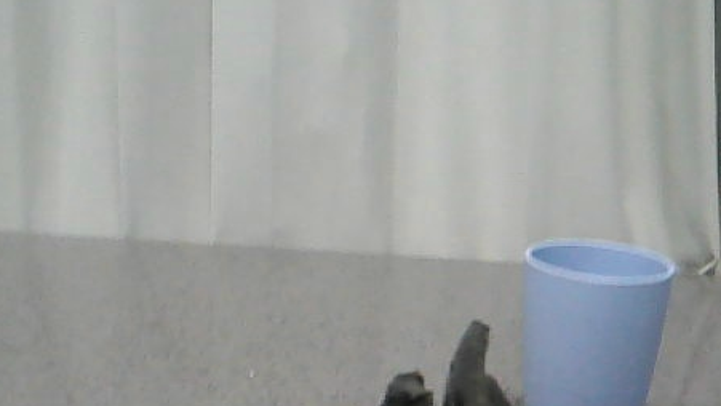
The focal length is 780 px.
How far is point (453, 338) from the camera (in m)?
0.60
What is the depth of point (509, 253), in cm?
82.4
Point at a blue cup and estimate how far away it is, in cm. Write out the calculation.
Location: (598, 294)
Edges: (524, 350), (655, 357)
Span in pixels = sqrt((655 - 524)**2 + (357 - 350)**2) = 131 px
True span ~ 6.8 cm
Distance from the camera = focal length * true span / span in pixels = 780 * 6.8 / 131 = 40.5 cm
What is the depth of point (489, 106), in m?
0.78
